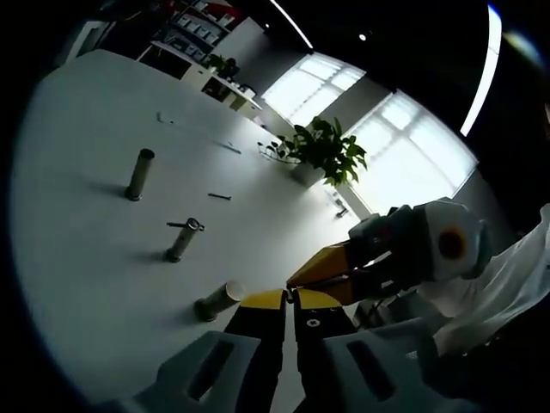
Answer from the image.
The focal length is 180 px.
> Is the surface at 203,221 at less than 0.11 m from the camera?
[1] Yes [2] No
[2] No
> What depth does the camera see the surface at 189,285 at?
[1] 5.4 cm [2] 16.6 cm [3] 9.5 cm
[2] 16.6 cm
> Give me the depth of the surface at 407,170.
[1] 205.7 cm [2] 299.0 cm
[1] 205.7 cm
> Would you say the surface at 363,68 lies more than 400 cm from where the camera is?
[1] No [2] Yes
[1] No
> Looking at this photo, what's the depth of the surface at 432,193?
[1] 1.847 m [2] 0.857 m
[1] 1.847 m
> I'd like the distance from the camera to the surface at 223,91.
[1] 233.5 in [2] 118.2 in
[2] 118.2 in
